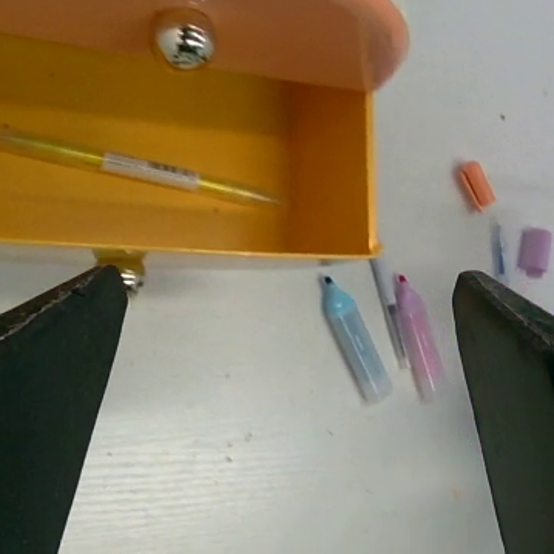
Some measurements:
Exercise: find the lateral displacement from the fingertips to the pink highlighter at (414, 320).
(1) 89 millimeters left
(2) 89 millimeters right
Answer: (2)
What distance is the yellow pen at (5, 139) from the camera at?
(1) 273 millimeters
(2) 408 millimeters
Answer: (1)
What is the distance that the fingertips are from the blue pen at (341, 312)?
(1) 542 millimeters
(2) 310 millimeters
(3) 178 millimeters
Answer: (2)
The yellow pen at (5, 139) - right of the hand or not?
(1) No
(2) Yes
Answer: (1)
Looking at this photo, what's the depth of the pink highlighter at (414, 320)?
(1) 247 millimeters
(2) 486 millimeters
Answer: (2)
